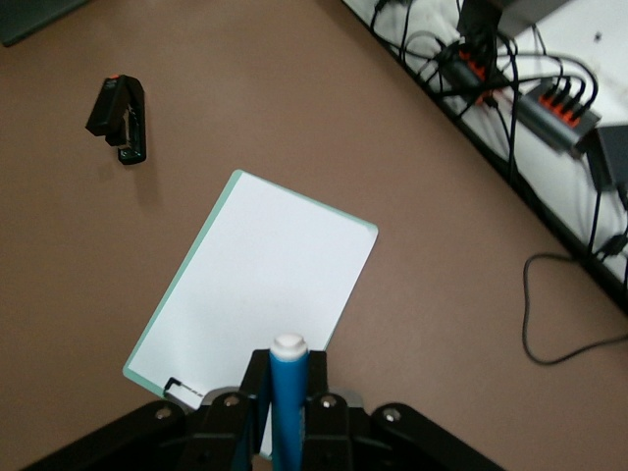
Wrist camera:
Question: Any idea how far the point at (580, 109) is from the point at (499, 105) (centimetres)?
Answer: 9.7 centimetres

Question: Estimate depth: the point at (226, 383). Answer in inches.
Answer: 18.1 inches

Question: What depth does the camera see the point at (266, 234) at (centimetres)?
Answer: 51.0 centimetres

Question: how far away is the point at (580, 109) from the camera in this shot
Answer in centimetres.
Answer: 46.8 centimetres

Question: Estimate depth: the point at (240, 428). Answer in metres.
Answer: 0.105 metres

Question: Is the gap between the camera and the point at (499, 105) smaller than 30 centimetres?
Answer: no

